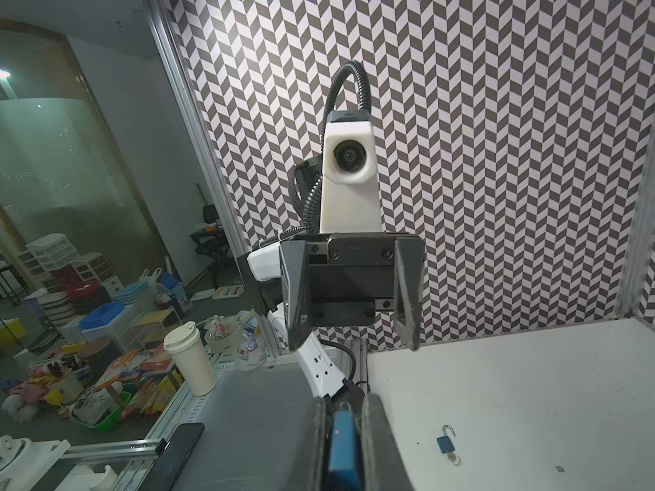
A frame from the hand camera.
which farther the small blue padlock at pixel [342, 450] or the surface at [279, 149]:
The surface at [279, 149].
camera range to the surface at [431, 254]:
70.7 cm.
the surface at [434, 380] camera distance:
65.3 cm.
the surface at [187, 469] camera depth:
58.8 cm.
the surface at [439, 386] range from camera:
63.4 cm.
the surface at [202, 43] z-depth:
60.9 cm.
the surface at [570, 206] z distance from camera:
63.2 cm.
